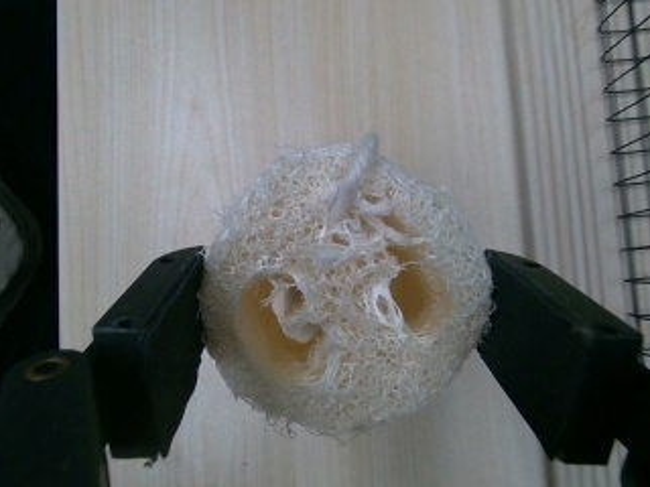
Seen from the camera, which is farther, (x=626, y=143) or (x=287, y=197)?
(x=626, y=143)

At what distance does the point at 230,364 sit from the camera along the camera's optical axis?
8.2cm

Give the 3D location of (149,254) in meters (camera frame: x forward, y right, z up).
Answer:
(0.200, -0.081, -0.005)

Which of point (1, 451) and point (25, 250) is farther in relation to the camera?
point (25, 250)

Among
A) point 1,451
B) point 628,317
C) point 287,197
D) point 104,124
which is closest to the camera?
point 1,451

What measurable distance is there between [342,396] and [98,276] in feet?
0.54

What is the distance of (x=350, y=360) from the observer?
0.08m

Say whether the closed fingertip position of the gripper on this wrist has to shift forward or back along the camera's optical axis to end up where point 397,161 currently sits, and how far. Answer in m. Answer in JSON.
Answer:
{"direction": "forward", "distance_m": 0.083}

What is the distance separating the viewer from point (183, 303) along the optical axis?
0.251 ft

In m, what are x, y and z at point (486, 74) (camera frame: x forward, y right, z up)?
(0.196, 0.070, 0.074)

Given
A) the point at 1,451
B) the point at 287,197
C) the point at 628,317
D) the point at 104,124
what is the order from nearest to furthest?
the point at 1,451, the point at 287,197, the point at 628,317, the point at 104,124

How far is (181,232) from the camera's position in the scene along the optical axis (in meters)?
0.20

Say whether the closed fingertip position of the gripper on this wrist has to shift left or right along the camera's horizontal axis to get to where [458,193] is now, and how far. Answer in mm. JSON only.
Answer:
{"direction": "right", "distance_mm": 55}

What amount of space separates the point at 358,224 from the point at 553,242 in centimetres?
14.4

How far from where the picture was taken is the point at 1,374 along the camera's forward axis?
11.70 inches

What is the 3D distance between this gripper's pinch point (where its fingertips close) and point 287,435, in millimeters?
109

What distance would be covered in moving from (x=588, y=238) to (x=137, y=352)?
0.19 m

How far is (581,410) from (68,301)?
20.7 cm

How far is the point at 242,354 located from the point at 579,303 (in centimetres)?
5.7

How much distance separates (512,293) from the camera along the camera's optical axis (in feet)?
0.27

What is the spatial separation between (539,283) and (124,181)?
0.18 meters

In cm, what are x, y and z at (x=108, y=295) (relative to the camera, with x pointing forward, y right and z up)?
(19.9, -10.1, -2.4)

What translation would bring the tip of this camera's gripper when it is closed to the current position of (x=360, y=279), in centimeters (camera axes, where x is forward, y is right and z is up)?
(-3.7, 0.4, 0.0)

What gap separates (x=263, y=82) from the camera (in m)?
0.20

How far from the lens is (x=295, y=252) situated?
0.07 metres

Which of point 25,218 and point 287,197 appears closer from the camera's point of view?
point 287,197

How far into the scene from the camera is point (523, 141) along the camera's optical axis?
0.633ft
